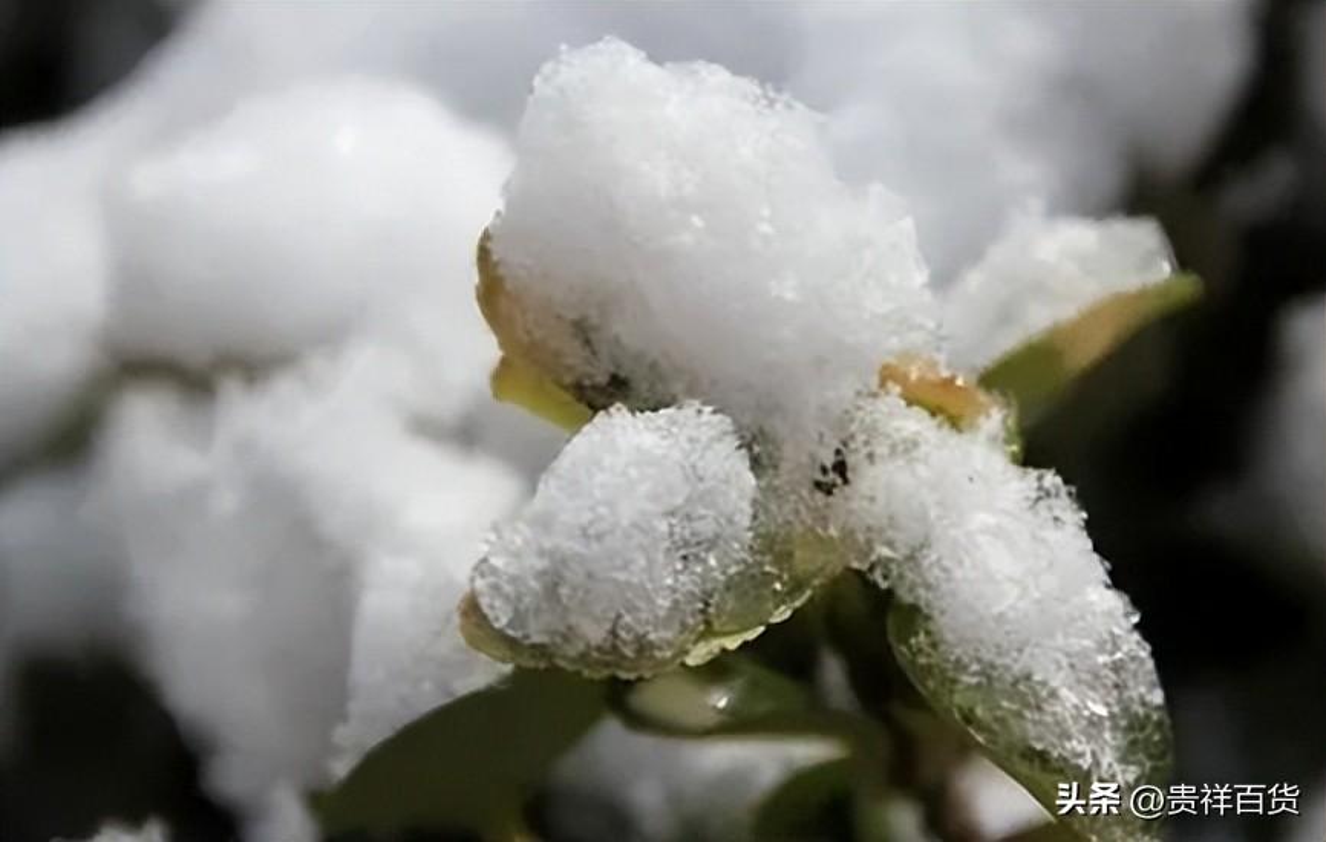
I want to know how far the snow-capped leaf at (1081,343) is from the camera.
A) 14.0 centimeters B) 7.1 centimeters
A
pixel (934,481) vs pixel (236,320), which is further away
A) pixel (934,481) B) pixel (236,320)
B
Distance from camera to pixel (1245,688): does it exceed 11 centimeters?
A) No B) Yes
B
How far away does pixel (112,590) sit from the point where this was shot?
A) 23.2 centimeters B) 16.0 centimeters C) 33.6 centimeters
B
